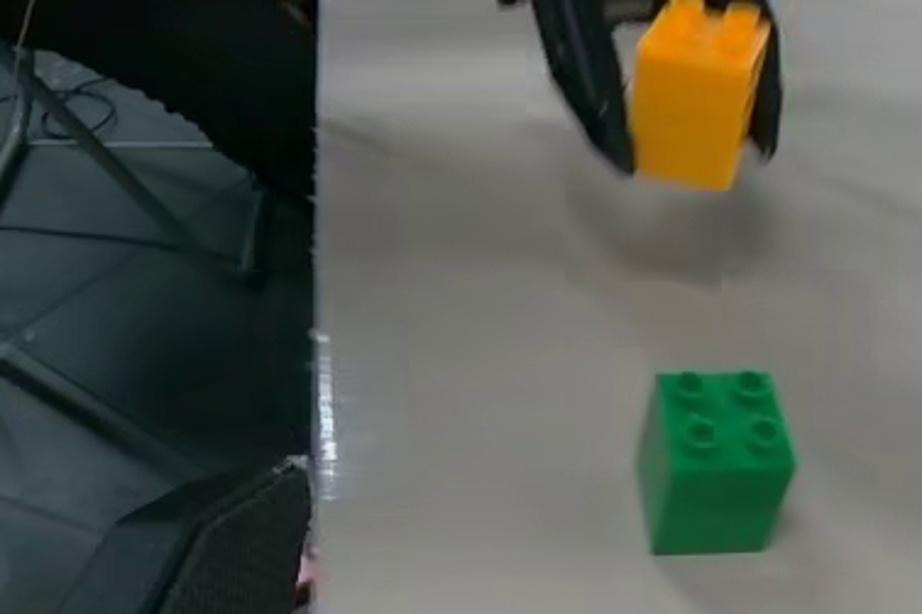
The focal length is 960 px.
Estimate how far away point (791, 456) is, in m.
0.230
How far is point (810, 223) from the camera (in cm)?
33.8
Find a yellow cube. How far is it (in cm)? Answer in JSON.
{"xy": [698, 57], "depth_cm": 25.7}
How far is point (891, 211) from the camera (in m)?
0.346
